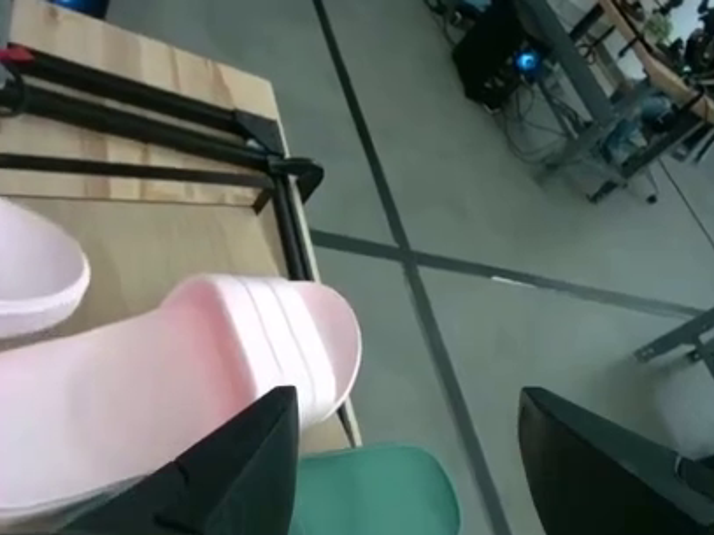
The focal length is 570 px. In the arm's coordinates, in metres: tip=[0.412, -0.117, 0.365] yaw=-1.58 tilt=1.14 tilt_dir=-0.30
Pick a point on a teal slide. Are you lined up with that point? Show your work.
Teal slide: pixel (372, 509)
Spot straight below the gripper: below the picture
Offset right in the picture ≈ 0.115 m
Offset up in the picture ≈ 0.066 m
Picture right, in the arm's axes = (cos(yaw), sin(yaw)) = (cos(-1.58), sin(-1.58)) = (-0.009, -1.000)
Picture up, in the arm's axes = (-sin(yaw), cos(yaw)) = (1.000, -0.009)
Move = offset right × picture right + offset up × picture up = 0.115 × (-0.009, -1.000) + 0.066 × (1.000, -0.009) = (0.065, -0.116) m
Target = tip + move = (0.412, -0.117) + (0.065, -0.116) = (0.477, -0.233) m
Distance to move = √(0.065² + (-0.116)²) = 0.133 m
Lined up (within 0.02 m)? 0.133 ≥ 0.02, so no
